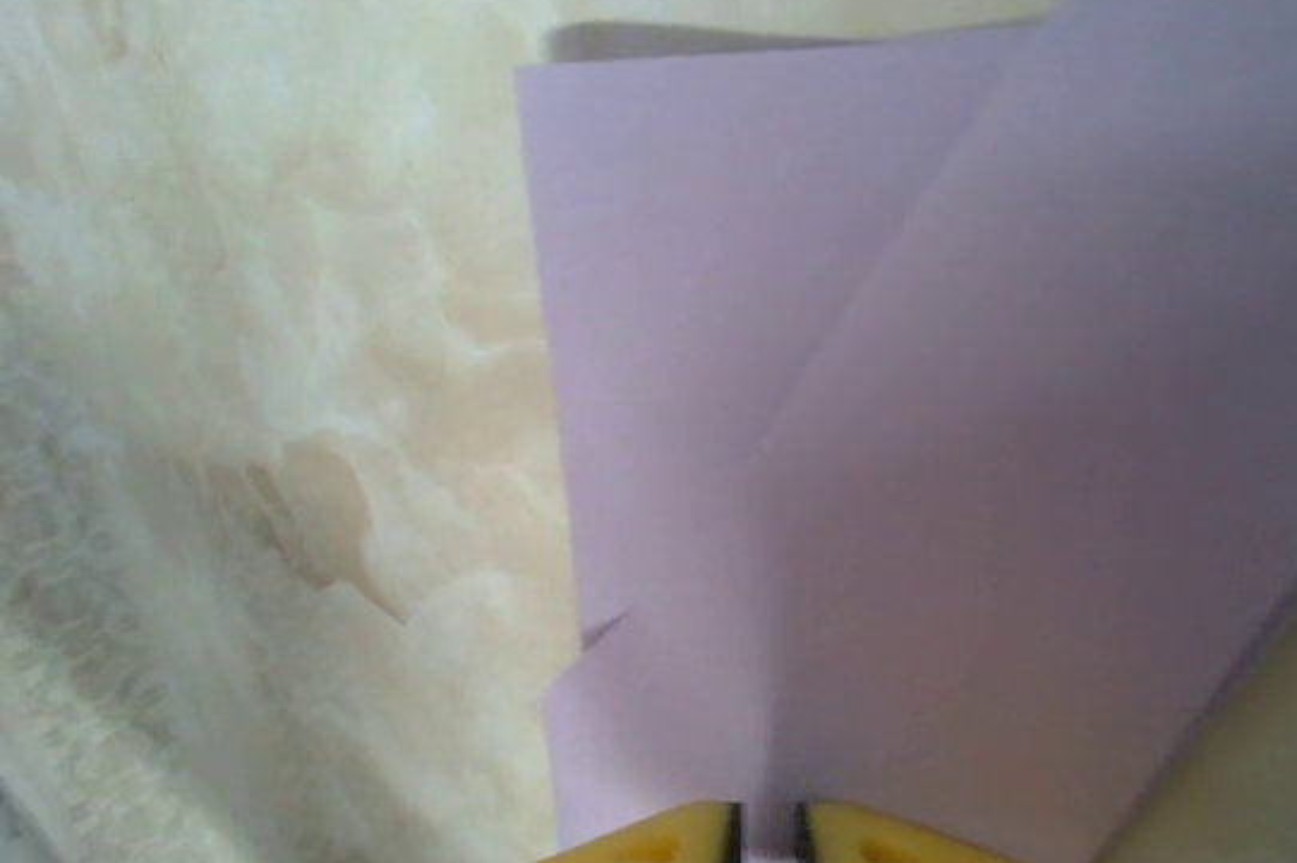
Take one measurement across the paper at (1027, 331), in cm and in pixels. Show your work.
True size ≈ 6.0 cm
Edges: (1027, 32), (1027, 859)
Size in pixels = 859 - 32 = 827 px
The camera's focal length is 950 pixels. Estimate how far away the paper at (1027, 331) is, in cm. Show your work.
Distance from the camera = focal length · true size / size in pixels = 950 · 6.0 / 827 = 6.9 cm
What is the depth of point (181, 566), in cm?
20.1
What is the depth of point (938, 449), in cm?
6.9
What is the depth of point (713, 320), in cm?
7.9
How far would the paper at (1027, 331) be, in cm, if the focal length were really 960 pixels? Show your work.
Distance from the camera = focal length · true size / size in pixels = 960 · 6.0 / 827 = 7.0 cm
